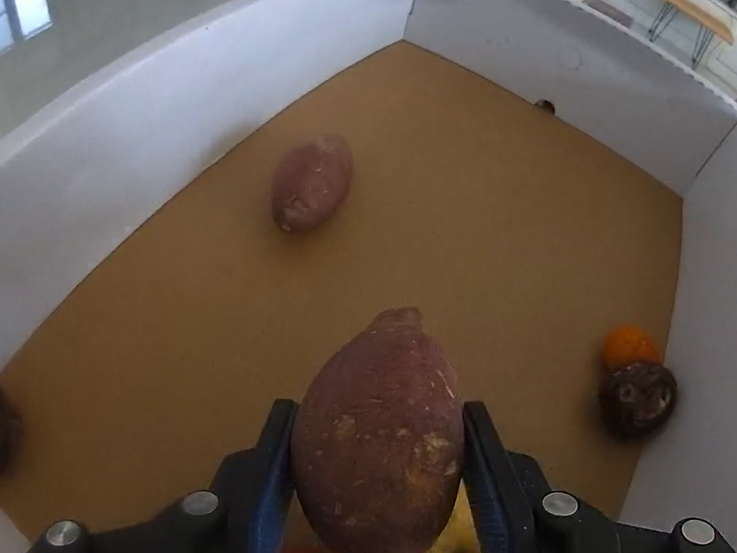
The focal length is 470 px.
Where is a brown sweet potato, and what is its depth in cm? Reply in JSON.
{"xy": [380, 422], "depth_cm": 9.3}
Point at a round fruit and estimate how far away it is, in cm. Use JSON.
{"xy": [627, 343], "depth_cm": 22.4}
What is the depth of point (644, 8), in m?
1.991
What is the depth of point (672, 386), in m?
0.201
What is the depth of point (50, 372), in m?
0.184
